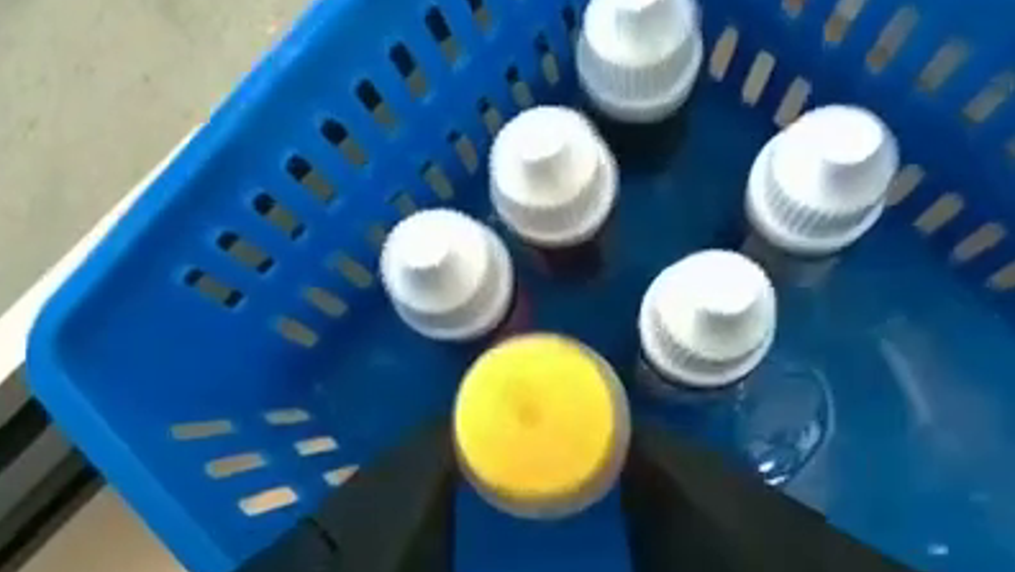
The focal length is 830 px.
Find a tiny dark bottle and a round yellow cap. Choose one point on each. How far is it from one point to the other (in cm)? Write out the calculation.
Tiny dark bottle: at (642, 19), depth ≈ 10.8 cm
Round yellow cap: at (544, 427), depth ≈ 8.2 cm
Offset in the image plane ≈ 5.2 cm
Depth offset = 10.8 − 8.2 = 2.6 cm
Straight-line distance = √(offset in the image plane² + depth offset²) = √(5.2² + 2.6²) = 5.8 cm
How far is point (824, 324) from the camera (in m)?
0.14
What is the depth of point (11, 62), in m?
1.18
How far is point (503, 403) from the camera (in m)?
0.08
